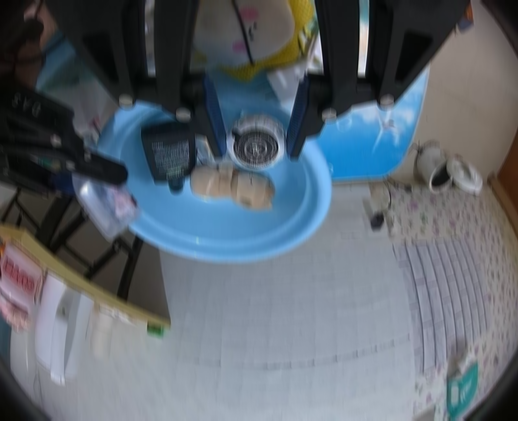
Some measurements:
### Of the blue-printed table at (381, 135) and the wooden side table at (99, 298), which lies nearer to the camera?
The blue-printed table

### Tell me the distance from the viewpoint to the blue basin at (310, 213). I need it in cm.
Around 21.2 cm

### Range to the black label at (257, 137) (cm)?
Around 11.4 cm

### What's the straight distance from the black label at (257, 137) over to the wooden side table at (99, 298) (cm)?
Around 44.4 cm

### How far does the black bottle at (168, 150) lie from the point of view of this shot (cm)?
Around 19.8 cm

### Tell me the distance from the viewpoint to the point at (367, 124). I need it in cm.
Around 21.2 cm

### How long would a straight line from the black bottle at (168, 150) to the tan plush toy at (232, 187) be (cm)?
Around 9.0 cm

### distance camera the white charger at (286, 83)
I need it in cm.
Around 15.9 cm

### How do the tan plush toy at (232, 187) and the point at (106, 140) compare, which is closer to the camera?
The point at (106, 140)

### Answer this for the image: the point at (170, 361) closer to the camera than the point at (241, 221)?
No

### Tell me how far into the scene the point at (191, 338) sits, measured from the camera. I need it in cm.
Around 53.2 cm

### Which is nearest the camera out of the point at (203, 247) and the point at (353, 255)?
The point at (203, 247)

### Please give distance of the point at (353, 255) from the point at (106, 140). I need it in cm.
Around 79.8 cm

